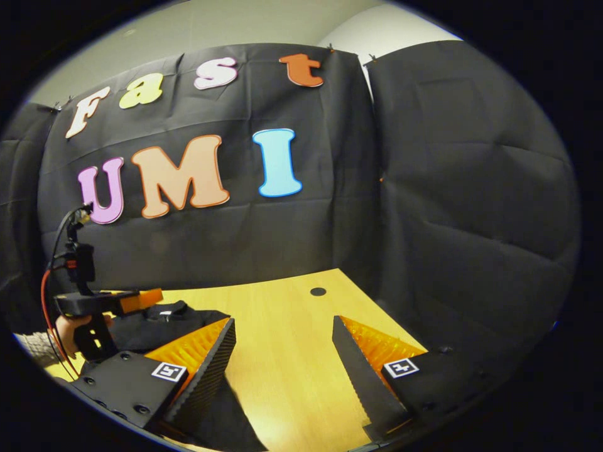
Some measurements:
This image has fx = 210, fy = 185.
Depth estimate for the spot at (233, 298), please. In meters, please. ~0.630 m
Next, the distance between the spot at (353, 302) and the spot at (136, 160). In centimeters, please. ~101.2 cm
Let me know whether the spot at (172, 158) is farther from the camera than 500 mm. yes
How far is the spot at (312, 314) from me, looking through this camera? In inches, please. ~21.2 in
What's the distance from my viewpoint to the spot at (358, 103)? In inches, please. ~35.4 in
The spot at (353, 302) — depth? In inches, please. ~23.3 in
